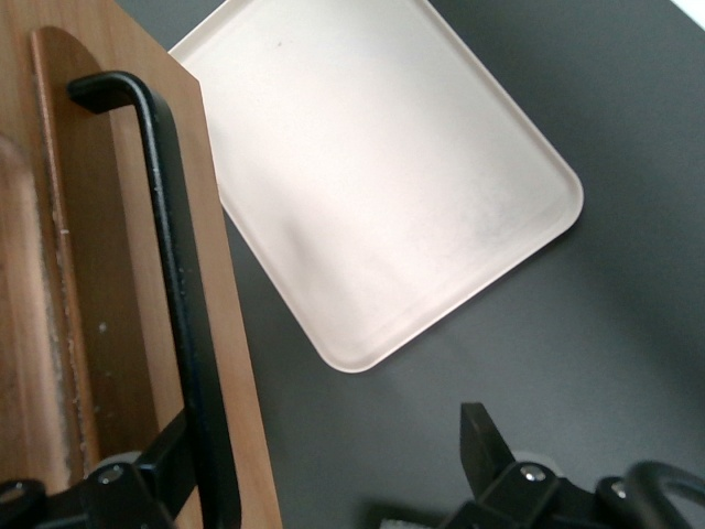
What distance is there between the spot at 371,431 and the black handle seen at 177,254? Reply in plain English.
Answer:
My estimate is 30.9 centimeters.
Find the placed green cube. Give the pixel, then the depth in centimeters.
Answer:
I can't find the placed green cube in this picture.
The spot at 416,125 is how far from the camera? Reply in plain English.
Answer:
It's about 39.9 centimeters away.
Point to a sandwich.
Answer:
I don't see a sandwich.
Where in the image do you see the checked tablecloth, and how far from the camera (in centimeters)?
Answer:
I can't tell, because I don't see any checked tablecloth.
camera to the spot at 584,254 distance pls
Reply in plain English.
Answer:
That's 36.6 centimeters.
